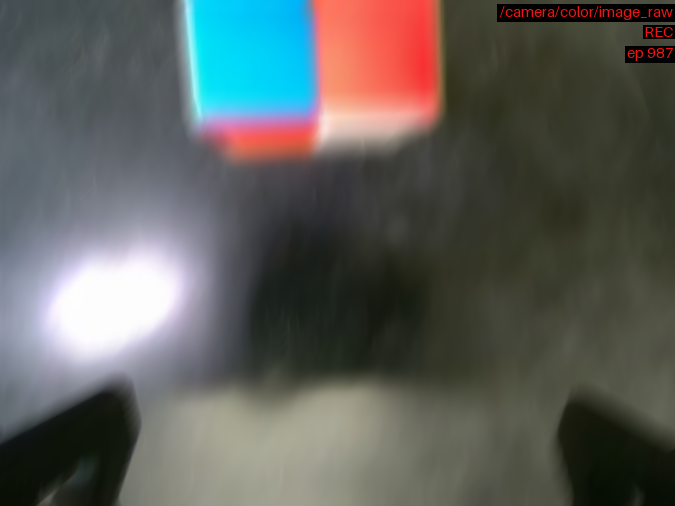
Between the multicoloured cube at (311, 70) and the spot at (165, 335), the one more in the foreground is the multicoloured cube at (311, 70).
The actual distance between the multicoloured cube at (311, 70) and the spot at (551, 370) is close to 0.12 metres.
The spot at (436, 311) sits 0.15 metres from the camera.
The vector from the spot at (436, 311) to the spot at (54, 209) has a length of 0.12 metres.
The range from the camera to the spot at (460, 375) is 0.15 metres.
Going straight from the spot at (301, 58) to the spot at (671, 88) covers 0.13 metres.
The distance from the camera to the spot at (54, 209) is 0.14 metres.
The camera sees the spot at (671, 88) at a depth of 0.15 metres.
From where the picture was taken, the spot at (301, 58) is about 0.09 metres away.
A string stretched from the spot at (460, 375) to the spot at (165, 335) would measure 0.09 metres.
